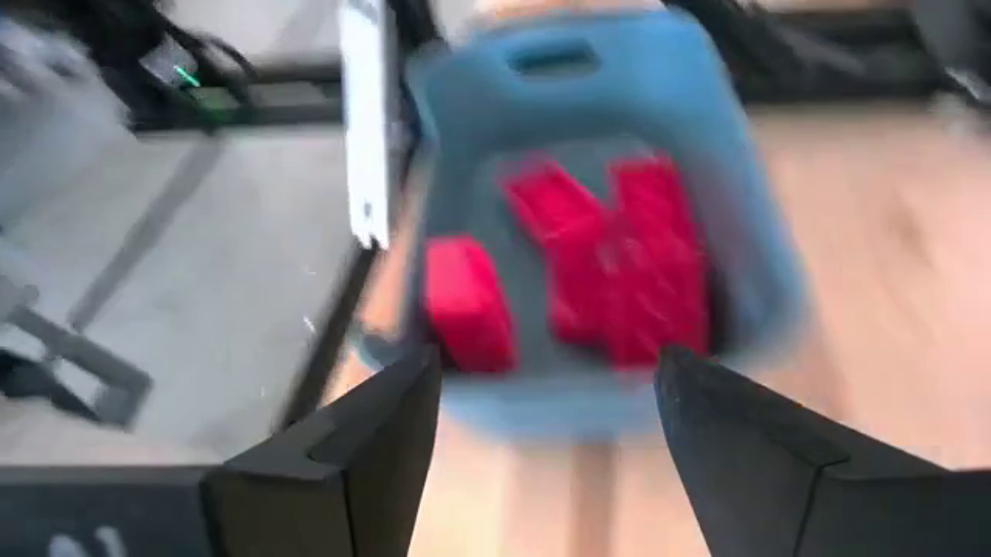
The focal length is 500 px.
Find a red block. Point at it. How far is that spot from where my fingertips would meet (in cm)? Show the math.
Where the fingertips would meet: at (551, 366), depth ≈ 10.9 cm
Red block: at (469, 317), depth ≈ 17.6 cm
Forward = object depth - fingertip depth = 17.6 - 10.9 = 6.7 cm
Right of the fingertips ≈ -2.2 cm
Down from the fingertips ≈ -0.6 cm
Total distance = sqrt(forward^2 + right^2 + down^2) = sqrt(6.7^2 + (-2.2)^2 + (-0.6)^2) = 7.1 cm
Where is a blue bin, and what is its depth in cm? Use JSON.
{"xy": [590, 87], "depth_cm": 27.5}
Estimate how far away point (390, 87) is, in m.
0.291
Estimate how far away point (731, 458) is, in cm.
7.6
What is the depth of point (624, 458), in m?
0.196
